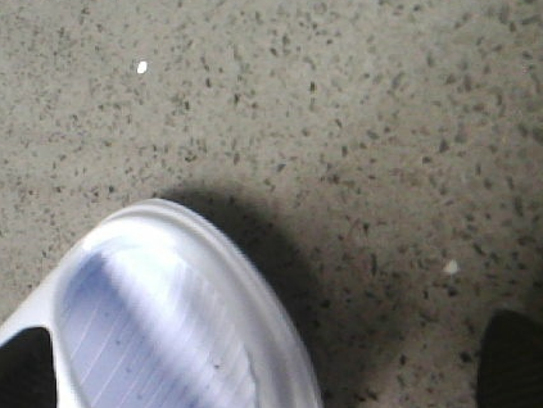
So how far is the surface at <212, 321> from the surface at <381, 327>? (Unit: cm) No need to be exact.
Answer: 4 centimeters.
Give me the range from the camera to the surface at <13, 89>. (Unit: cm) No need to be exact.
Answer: 25 centimeters.
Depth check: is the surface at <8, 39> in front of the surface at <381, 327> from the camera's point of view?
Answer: No.
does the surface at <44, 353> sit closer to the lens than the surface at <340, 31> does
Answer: Yes.
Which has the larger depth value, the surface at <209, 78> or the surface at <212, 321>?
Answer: The surface at <209, 78>.
